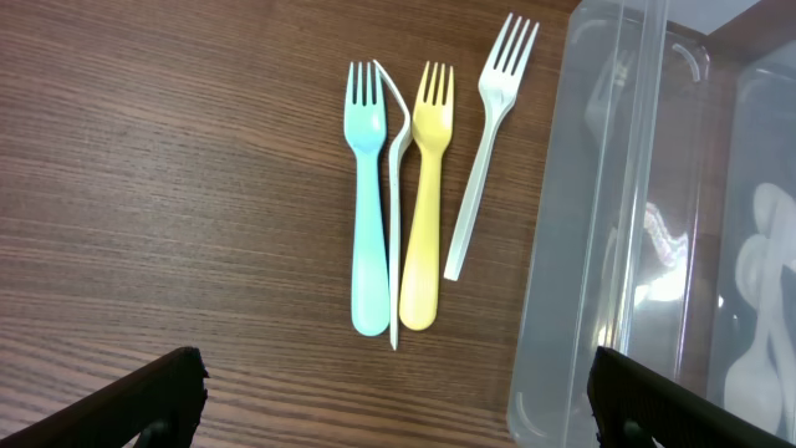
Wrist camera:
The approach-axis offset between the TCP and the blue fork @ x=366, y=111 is 176mm.
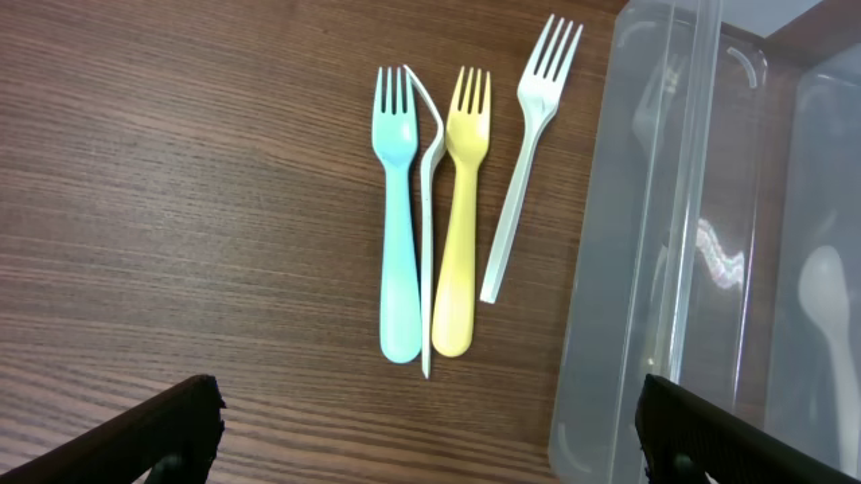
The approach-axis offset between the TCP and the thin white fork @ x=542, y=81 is 206mm.
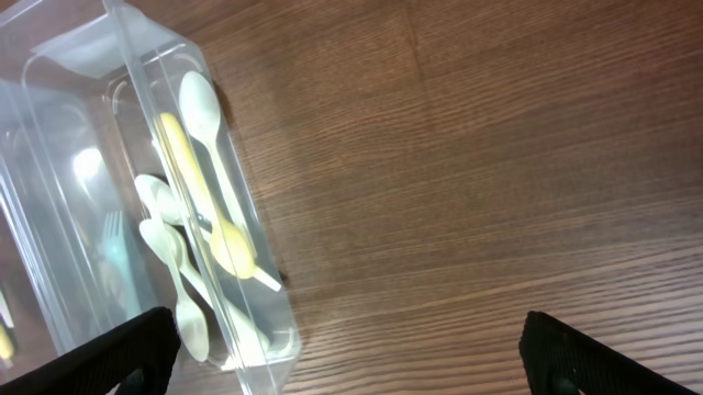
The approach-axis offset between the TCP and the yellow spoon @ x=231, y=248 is 181mm.
